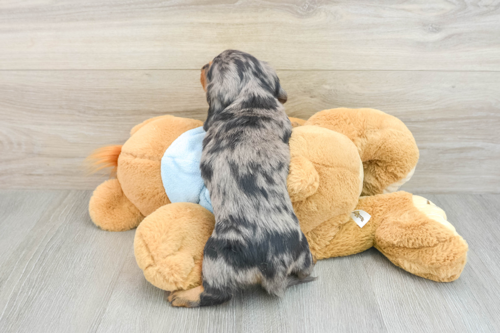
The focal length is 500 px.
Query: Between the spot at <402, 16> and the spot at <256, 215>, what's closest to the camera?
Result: The spot at <256, 215>
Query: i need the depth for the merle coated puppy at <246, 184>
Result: 57.3 cm
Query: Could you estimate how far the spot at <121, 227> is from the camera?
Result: 74.0 cm
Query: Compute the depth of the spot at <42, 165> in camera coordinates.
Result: 84.5 cm
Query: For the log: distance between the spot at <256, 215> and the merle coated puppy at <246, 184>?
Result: 3.8 cm
